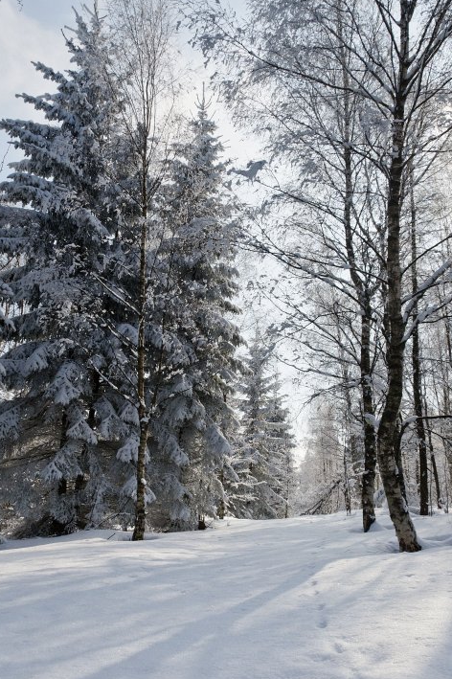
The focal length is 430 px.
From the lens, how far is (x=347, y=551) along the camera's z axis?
19.4ft

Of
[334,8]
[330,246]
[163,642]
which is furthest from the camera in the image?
[330,246]

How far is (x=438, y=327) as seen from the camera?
42.1 feet

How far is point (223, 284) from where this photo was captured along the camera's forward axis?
47.1 feet

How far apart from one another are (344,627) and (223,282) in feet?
40.4

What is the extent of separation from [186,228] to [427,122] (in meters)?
4.98

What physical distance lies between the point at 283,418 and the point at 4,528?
18567 millimetres

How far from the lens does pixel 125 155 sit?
9745 mm

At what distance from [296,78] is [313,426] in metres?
15.3

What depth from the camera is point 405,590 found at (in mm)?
3384

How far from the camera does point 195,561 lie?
544 centimetres

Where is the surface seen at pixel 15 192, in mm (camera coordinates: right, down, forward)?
(-5428, -3763, 11311)

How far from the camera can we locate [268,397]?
989 inches

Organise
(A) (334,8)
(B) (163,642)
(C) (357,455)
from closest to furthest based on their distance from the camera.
(B) (163,642)
(A) (334,8)
(C) (357,455)

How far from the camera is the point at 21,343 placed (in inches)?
482

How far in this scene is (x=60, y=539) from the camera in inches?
370

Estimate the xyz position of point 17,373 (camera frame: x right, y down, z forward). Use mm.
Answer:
(-5377, 902, 11104)

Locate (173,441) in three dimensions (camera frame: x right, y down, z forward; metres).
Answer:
(-1.49, 2.94, 12.25)

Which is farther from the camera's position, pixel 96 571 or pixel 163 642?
pixel 96 571

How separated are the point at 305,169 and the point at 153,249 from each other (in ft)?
23.3

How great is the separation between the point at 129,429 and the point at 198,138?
360 inches

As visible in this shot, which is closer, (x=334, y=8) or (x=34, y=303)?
(x=334, y=8)

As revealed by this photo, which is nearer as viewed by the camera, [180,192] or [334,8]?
[334,8]
